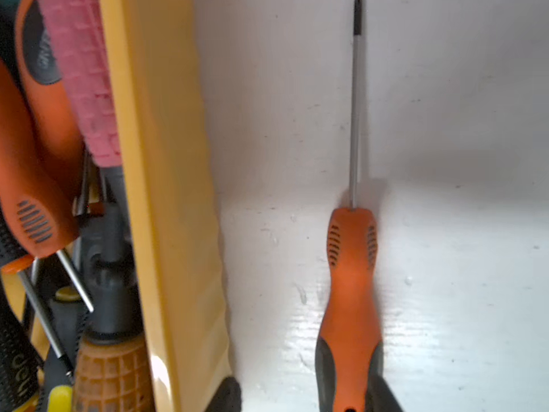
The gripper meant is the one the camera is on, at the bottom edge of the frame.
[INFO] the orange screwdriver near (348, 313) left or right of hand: right
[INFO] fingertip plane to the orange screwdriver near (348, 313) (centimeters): 4.1
